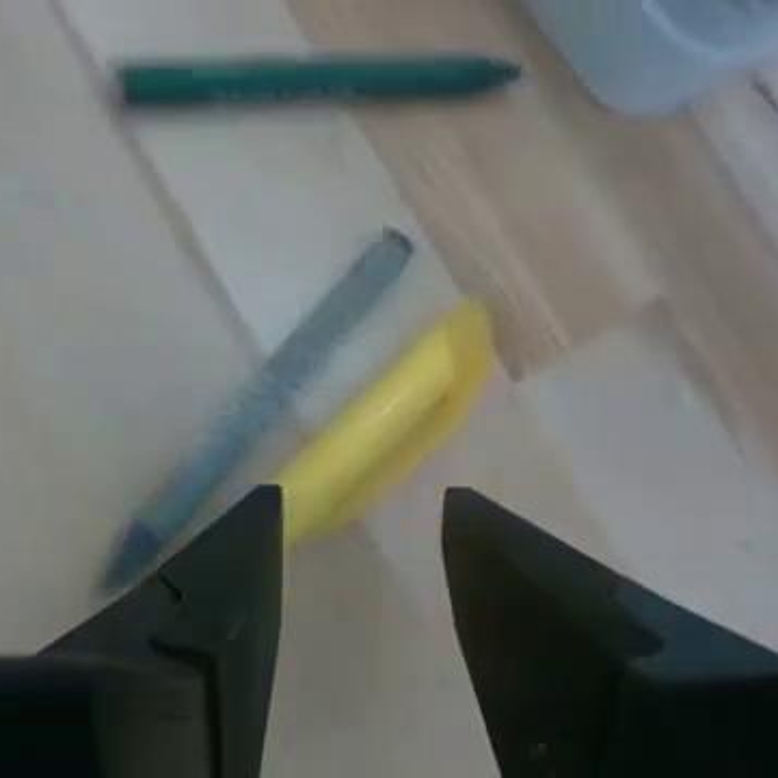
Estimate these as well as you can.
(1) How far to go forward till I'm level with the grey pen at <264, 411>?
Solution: 3.1 cm.
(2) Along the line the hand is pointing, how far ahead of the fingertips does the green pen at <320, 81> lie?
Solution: 6.6 cm.
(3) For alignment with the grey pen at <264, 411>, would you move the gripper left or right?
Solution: Left.
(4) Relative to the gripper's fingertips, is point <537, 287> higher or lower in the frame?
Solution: Higher.
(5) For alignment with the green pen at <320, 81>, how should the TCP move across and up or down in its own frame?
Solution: Left 0.6 cm and up 6.5 cm.
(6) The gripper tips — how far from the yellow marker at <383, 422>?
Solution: 2.7 cm.
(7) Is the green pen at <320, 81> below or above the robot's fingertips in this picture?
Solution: Above.
